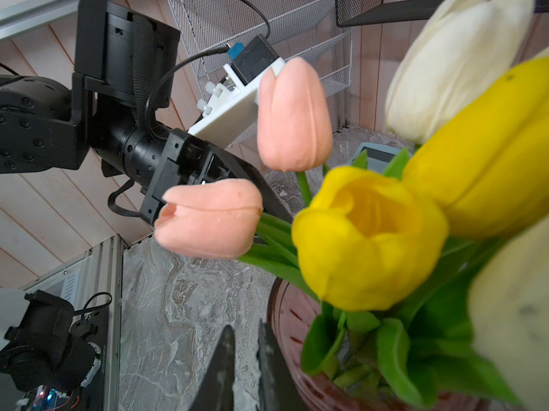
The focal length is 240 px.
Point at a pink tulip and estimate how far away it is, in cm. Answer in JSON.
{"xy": [209, 214], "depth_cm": 9.1}
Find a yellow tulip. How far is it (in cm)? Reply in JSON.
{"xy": [508, 159], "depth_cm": 5.5}
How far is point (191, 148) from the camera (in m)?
0.16
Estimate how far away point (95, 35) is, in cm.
16.5
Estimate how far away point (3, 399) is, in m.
0.38
